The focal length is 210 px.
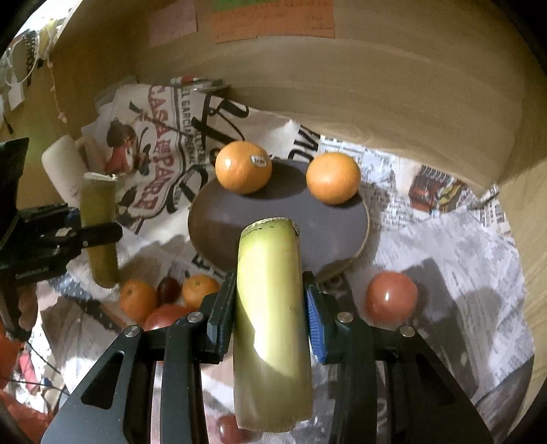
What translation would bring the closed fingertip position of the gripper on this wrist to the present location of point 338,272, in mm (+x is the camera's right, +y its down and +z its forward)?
(57, 1, 35)

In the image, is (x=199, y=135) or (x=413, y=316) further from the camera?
(x=199, y=135)

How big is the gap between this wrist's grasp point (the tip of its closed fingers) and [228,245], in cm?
8.9

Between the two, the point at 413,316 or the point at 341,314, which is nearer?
the point at 341,314

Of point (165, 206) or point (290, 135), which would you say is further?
point (290, 135)

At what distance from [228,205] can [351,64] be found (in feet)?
0.845

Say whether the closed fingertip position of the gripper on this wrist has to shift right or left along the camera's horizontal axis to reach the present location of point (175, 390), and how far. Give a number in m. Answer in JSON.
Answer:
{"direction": "left", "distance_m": 0.027}

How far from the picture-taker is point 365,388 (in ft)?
0.140

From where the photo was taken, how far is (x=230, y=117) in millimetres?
270

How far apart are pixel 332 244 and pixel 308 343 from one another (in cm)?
12.5

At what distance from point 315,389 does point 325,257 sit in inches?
4.56

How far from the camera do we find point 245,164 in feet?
0.717

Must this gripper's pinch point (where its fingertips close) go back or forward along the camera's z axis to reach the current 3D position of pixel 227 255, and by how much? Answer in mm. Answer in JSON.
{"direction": "forward", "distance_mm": 66}

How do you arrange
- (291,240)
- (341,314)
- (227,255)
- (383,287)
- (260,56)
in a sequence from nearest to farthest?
(341,314) → (291,240) → (383,287) → (227,255) → (260,56)

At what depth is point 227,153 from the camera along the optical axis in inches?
8.83

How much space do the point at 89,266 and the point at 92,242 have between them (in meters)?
0.043

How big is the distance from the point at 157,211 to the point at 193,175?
3.27 inches

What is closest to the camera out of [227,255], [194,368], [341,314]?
[194,368]

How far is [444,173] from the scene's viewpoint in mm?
239

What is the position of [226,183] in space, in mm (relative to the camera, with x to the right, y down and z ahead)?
(-47, -48, 231)

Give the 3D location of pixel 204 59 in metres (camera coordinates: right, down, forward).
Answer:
(-0.117, -0.305, 0.282)

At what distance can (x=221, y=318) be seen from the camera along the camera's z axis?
79 mm

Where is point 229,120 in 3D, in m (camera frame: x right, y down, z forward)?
(-0.055, -0.152, 0.273)

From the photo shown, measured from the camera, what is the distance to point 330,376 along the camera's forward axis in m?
0.123

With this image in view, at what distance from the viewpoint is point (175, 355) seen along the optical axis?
56mm

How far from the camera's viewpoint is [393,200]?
255mm
